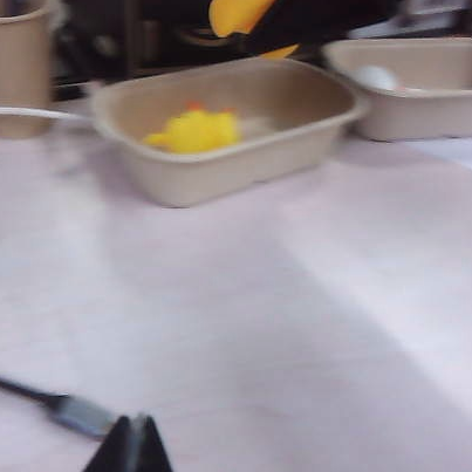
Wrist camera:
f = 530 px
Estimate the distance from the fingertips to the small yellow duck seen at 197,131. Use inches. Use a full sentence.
The small yellow duck seen at 197,131 sits 11.1 in from the gripper's fingertips.
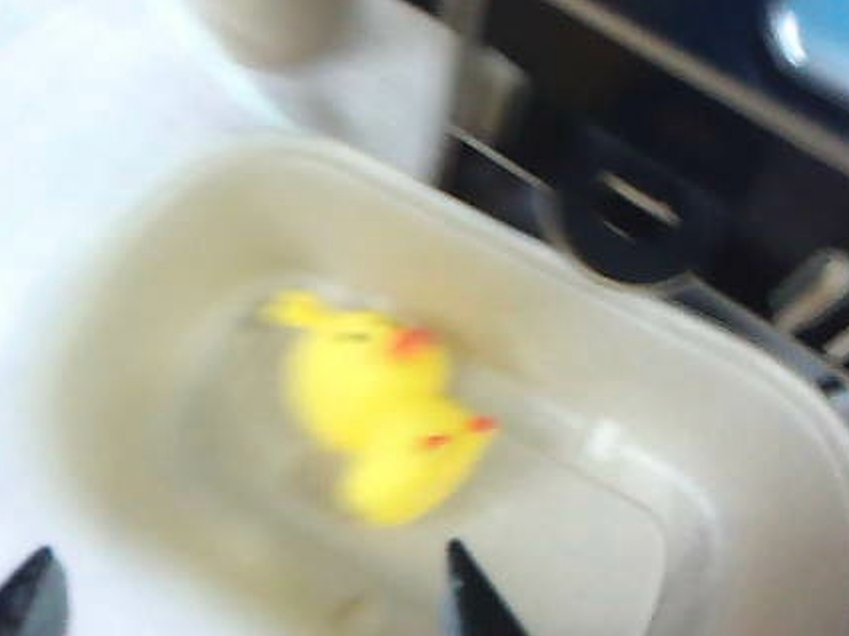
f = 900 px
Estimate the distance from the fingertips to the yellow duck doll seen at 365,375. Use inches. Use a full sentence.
The yellow duck doll seen at 365,375 sits 4.7 in from the gripper's fingertips.
